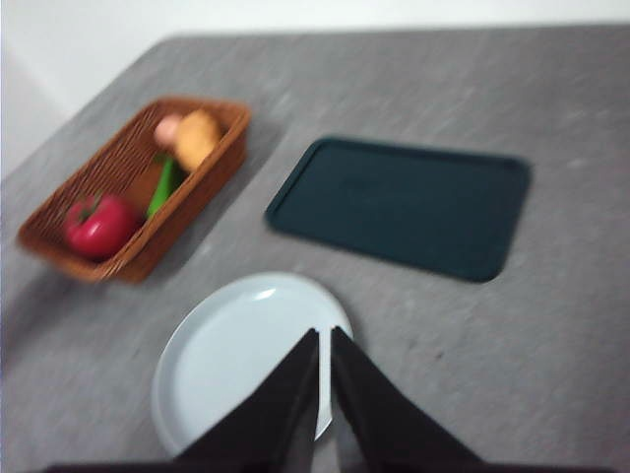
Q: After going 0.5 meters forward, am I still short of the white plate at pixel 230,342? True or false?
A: False
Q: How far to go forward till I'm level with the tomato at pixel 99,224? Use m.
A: 0.363 meters
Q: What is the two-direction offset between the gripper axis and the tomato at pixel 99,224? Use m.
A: Left by 0.248 meters, down by 0.096 meters
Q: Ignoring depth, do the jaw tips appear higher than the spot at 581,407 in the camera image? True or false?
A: True
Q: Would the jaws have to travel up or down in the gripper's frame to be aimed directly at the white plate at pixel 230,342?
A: Down
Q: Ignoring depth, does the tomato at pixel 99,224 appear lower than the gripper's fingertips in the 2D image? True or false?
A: False
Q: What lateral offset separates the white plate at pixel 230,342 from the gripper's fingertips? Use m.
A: Left by 0.089 meters
